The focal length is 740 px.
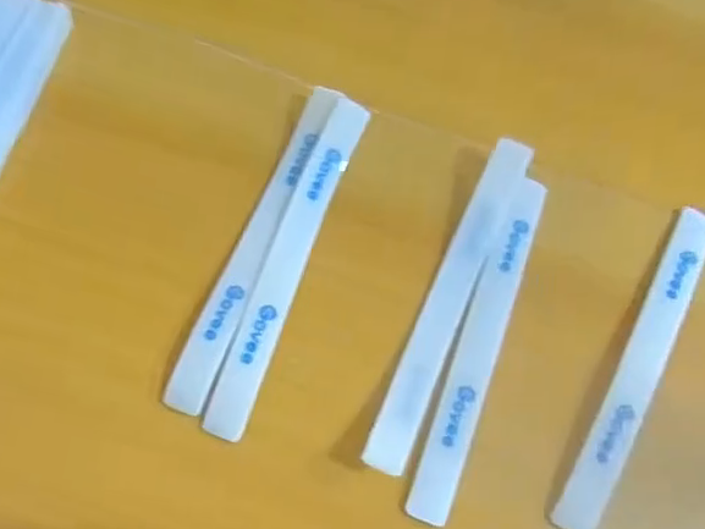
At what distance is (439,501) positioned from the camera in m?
0.220

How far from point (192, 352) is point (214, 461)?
33 mm

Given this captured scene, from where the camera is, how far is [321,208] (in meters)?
0.248

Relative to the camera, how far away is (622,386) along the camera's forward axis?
0.237 metres

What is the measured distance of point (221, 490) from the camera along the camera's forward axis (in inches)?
8.40

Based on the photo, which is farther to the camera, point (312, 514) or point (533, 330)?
point (533, 330)

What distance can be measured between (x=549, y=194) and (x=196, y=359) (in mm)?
135

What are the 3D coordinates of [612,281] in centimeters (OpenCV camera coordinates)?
(8.5, 0.6, 25.2)

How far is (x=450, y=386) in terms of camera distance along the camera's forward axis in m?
0.232

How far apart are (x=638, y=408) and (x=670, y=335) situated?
0.028 meters

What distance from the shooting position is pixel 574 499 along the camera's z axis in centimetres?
22.5

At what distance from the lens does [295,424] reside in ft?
0.730

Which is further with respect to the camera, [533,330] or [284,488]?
[533,330]

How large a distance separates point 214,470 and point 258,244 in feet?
0.237

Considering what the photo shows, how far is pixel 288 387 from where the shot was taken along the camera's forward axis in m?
0.225

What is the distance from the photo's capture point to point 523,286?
0.815 ft

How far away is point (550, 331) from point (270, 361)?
0.300 ft

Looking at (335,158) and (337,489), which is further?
(335,158)

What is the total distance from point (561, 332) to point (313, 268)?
83mm

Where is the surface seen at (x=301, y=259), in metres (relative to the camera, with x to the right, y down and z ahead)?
(-0.017, -0.002, 0.239)

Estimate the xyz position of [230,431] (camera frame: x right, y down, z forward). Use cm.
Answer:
(-3.6, 5.0, 21.8)
